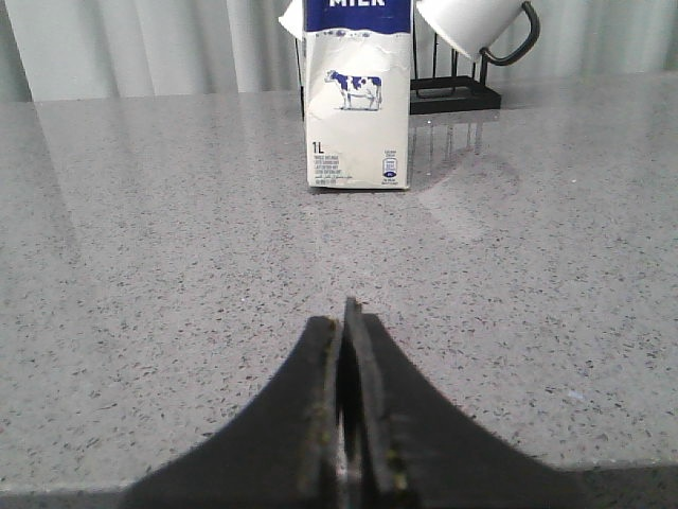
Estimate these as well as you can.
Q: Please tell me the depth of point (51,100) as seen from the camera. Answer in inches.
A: 29.6 in
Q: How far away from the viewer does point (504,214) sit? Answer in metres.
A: 0.345 m
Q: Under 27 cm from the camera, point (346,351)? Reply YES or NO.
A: YES
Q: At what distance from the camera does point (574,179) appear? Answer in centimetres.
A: 39.3 cm
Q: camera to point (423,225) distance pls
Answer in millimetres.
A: 337 mm
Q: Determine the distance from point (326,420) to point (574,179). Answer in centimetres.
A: 37.0 cm
